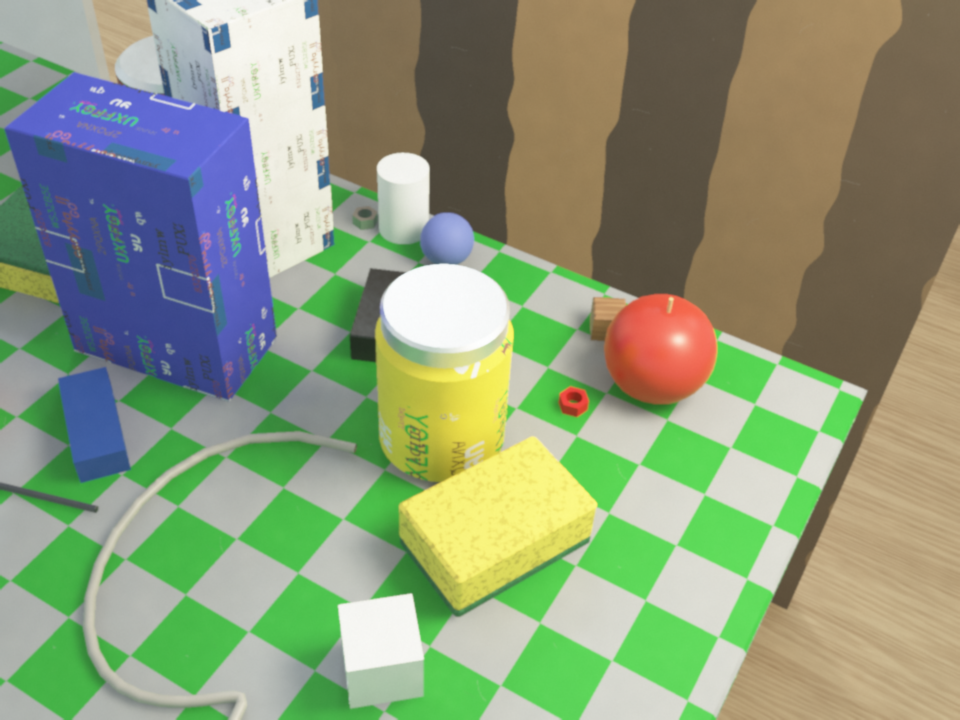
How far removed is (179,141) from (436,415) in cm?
19.6

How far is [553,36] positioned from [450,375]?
611 mm

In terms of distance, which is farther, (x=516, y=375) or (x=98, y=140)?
(x=516, y=375)

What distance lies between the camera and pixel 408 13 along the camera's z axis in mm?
1150

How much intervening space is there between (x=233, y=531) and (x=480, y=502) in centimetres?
13.9

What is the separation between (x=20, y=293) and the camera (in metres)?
0.73

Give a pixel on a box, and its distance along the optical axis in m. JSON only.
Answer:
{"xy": [150, 230], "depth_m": 0.587}

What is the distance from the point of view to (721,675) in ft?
1.82

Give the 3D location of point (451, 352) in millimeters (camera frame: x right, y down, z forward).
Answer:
(-14, -4, 555)

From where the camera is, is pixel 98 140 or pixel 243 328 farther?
pixel 243 328

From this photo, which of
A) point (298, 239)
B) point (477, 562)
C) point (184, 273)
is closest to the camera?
point (477, 562)

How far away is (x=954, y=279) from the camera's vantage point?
6.282 feet

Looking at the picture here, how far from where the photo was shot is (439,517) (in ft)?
1.88

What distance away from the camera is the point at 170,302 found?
2.043ft

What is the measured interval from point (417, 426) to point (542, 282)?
202 mm

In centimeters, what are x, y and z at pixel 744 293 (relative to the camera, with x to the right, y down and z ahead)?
(27.7, -7.0, 114.9)

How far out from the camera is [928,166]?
37.74 inches

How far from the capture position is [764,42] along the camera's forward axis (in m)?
0.97
